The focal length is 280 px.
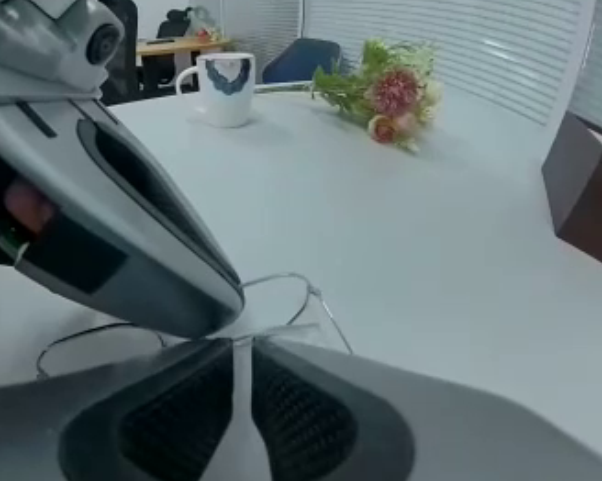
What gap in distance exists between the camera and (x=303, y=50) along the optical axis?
1.056m

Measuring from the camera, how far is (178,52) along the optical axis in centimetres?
131.8

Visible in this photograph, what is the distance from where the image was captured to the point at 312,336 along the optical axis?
150mm

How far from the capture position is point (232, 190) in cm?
24.3

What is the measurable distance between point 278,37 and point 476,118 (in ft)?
4.202

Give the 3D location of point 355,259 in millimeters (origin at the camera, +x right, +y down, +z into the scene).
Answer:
(38, 14, 197)

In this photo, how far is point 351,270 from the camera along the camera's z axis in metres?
0.189

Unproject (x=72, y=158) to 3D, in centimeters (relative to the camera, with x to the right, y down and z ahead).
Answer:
(-7.5, -2.6, 7.0)

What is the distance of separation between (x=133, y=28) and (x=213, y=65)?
791 millimetres

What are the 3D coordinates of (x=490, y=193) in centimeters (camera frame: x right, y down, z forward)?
(21.6, -4.7, 29.2)

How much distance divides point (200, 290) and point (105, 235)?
41 mm

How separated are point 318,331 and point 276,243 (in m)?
0.072

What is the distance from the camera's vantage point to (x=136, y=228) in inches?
3.29

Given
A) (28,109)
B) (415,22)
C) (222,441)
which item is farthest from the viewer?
(415,22)

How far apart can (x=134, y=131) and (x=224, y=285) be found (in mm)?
333

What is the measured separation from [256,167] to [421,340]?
211 millimetres

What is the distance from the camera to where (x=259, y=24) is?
141.0 centimetres

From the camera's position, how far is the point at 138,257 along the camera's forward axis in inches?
3.22

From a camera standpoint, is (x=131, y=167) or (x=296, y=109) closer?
(x=131, y=167)

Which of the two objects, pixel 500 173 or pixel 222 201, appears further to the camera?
pixel 500 173

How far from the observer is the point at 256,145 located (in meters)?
0.316

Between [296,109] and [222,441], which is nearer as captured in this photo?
[222,441]

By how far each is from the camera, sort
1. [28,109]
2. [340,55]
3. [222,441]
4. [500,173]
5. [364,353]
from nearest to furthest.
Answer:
1. [28,109]
2. [222,441]
3. [364,353]
4. [500,173]
5. [340,55]
